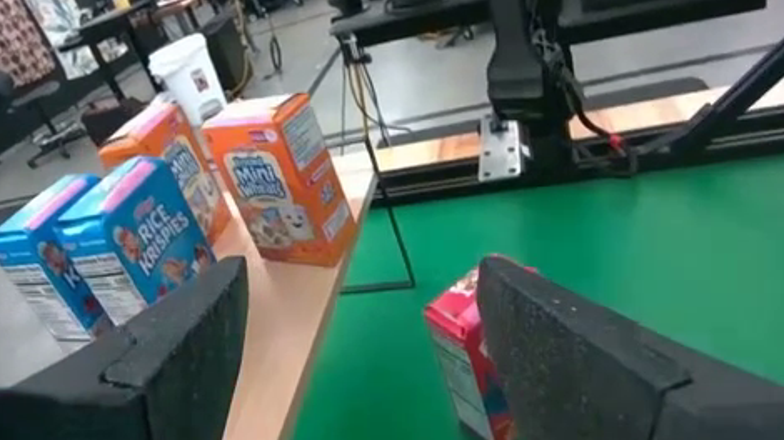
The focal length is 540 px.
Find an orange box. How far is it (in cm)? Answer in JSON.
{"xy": [264, 132], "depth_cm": 35.6}
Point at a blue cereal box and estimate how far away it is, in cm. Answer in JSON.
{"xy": [22, 244], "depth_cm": 32.4}
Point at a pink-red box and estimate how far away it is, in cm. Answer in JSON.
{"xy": [452, 315], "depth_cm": 34.8}
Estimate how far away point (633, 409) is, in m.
0.062
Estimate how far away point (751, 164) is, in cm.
56.0
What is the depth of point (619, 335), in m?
0.071
